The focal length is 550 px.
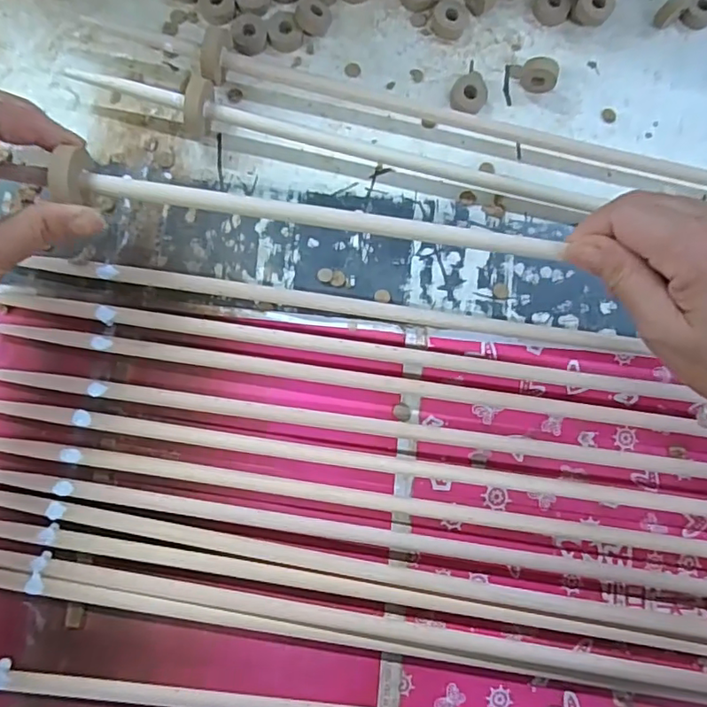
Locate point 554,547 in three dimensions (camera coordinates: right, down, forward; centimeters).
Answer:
(12.7, 12.3, 34.6)

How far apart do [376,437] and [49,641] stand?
223 mm

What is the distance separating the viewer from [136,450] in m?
0.339

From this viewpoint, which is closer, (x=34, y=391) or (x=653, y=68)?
(x=34, y=391)

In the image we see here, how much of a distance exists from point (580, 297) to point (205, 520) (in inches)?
11.09

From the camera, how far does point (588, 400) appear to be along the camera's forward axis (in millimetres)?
362

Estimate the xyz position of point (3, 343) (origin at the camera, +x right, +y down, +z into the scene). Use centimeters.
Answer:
(-21.6, -0.6, 34.5)

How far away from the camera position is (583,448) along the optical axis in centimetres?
35.6

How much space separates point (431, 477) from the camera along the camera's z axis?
13.71 inches

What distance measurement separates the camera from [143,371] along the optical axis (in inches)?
13.78

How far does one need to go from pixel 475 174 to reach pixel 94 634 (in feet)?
1.234

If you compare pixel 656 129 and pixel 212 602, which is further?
pixel 656 129

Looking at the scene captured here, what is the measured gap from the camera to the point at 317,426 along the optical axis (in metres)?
0.348

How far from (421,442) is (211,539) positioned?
0.141 m

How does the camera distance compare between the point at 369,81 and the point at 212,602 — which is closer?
the point at 212,602

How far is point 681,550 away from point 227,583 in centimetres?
28.5

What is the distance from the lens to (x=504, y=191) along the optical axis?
1.244 ft

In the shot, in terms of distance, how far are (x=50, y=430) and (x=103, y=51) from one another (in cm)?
25.5

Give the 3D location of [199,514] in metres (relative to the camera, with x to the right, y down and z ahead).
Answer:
(-0.092, 0.096, 0.330)

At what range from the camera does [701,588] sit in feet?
1.126

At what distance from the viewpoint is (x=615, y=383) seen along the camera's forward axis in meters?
0.361
